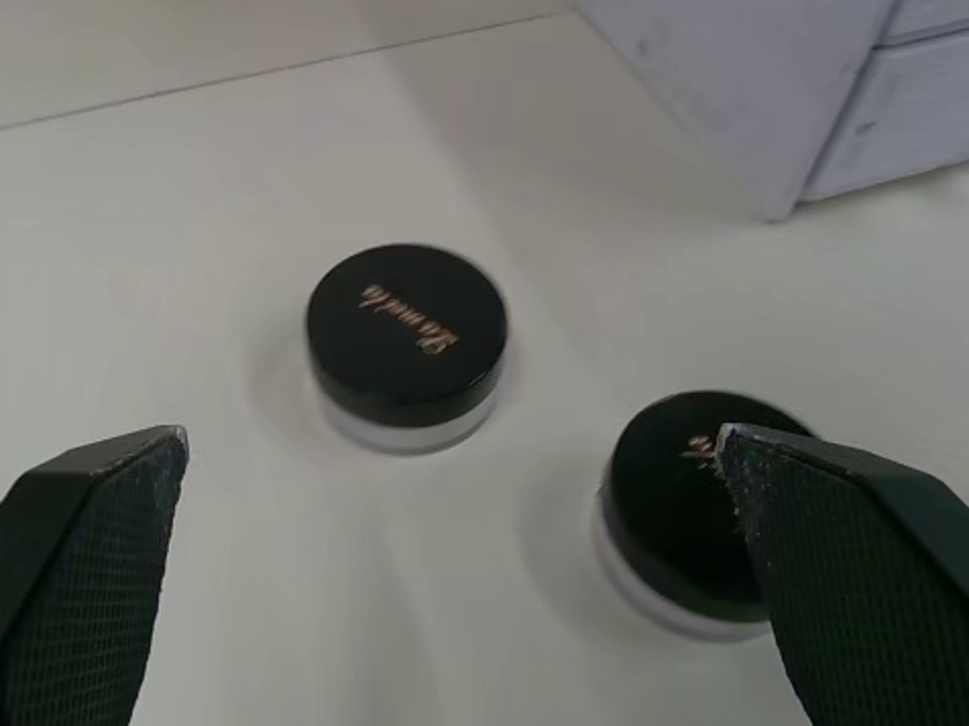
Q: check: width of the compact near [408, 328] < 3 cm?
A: no
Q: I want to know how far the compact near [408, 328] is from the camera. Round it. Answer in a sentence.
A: It's 20 cm away.
